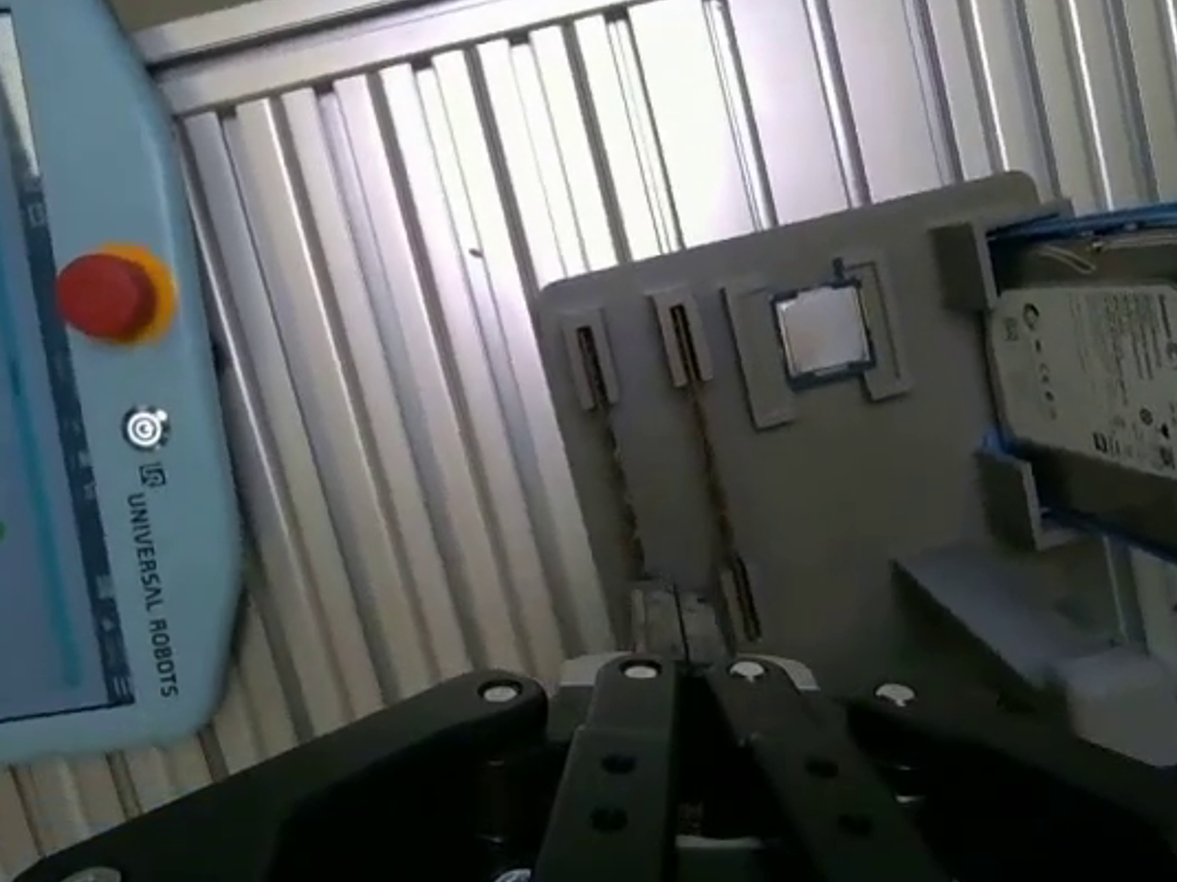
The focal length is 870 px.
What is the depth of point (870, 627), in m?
0.362
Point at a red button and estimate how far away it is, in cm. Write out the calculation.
Position in the image: (108, 295)
Edges: (107, 254), (107, 339)
Span in pixels = 339 - 254 = 85 px
True span ~ 2.9 cm
Depth = focal length * true span / span in pixels = 870 * 2.9 / 85 = 29.7 cm
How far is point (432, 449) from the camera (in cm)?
35.8
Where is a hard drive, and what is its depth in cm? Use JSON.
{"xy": [1149, 361], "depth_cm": 25.2}
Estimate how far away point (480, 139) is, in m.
0.347
